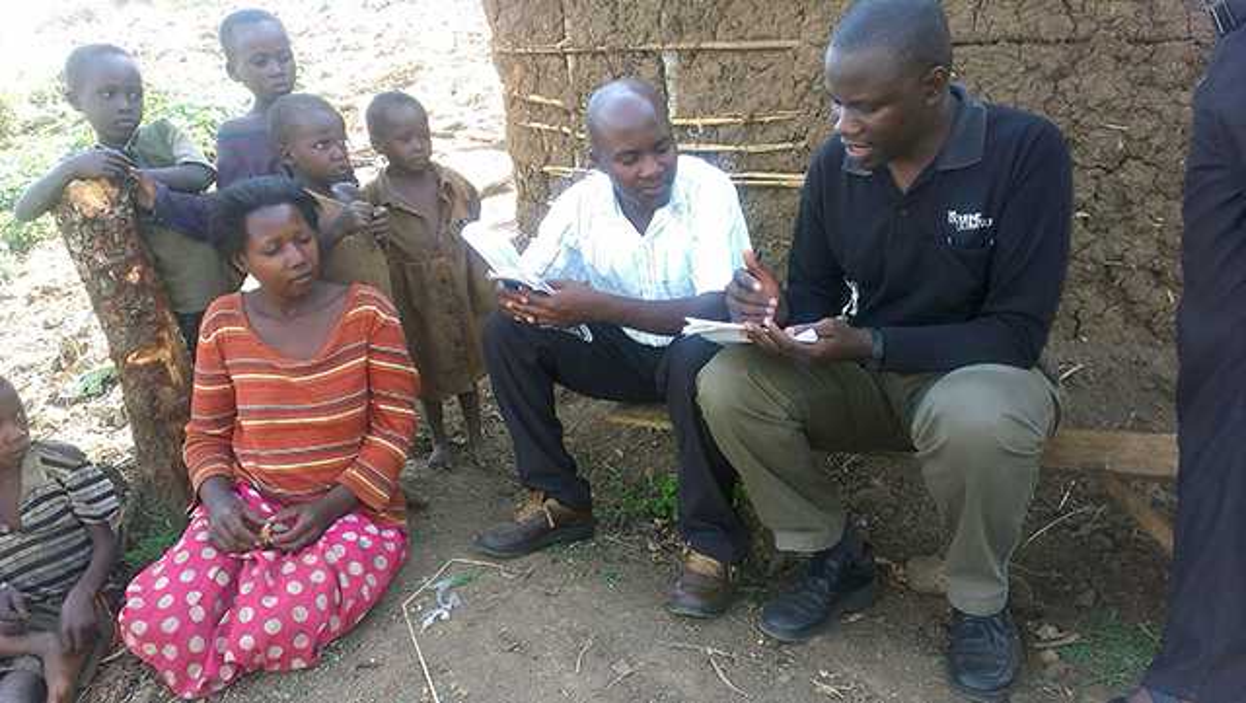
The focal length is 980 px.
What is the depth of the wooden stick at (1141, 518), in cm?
263.5
